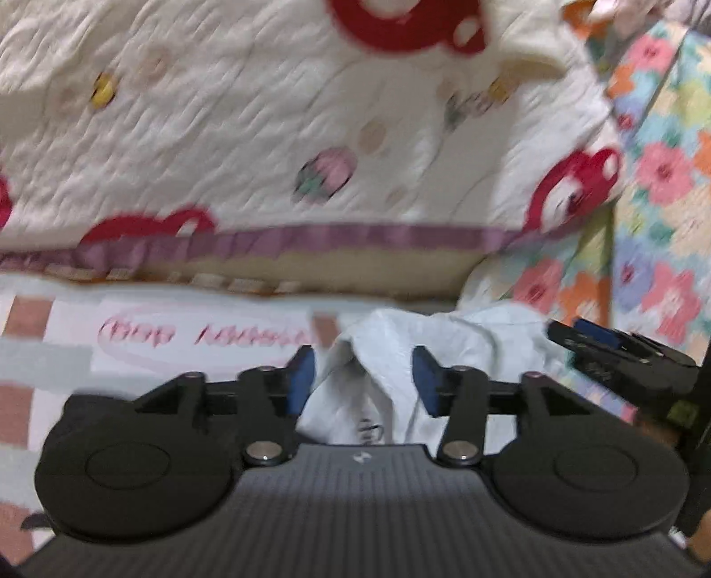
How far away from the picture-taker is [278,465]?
61mm

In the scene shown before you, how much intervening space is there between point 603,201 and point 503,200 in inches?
8.90

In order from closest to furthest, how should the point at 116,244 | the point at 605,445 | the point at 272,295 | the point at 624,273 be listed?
the point at 605,445, the point at 116,244, the point at 272,295, the point at 624,273

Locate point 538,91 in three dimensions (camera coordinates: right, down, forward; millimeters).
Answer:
(267, -286, 374)

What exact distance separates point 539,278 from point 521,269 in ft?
0.187

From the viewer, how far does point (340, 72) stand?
0.311 meters

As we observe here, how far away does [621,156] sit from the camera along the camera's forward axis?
44.2 centimetres

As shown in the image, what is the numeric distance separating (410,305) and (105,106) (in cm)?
55.7

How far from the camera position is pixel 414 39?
11.84 inches

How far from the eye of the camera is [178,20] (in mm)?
217

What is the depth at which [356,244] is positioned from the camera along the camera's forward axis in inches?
18.48

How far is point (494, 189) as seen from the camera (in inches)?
18.41

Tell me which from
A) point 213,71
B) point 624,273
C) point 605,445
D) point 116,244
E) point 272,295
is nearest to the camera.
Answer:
point 605,445

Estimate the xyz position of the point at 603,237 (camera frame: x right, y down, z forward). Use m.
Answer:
(0.546, -0.108, 0.587)

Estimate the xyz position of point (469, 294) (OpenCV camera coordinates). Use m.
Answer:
(0.221, 0.011, 0.630)

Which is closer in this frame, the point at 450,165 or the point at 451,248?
the point at 450,165

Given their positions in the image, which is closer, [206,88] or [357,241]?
[206,88]

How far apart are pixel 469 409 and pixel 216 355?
340 millimetres

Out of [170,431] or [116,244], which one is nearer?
[170,431]

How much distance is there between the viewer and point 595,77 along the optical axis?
1.224ft

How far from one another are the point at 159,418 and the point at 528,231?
0.572m

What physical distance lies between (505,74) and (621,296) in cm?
52.7

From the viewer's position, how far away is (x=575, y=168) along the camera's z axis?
0.451m
